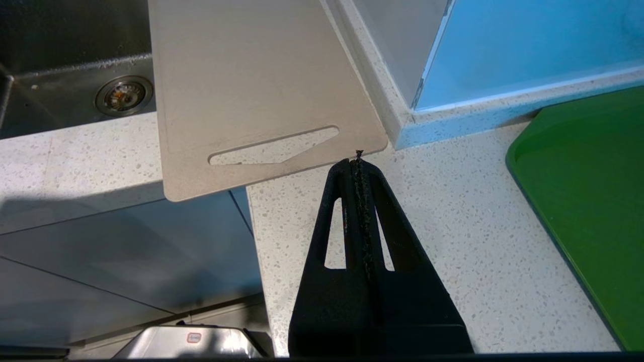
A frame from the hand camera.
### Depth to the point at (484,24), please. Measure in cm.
Approximately 27.1 cm.

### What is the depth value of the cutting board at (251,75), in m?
Approximately 0.439 m.

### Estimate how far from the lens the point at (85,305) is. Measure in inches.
Approximately 28.6 in.

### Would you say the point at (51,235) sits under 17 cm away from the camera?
No.

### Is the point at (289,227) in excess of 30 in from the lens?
No.

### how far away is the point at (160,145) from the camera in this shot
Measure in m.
Approximately 0.385 m.

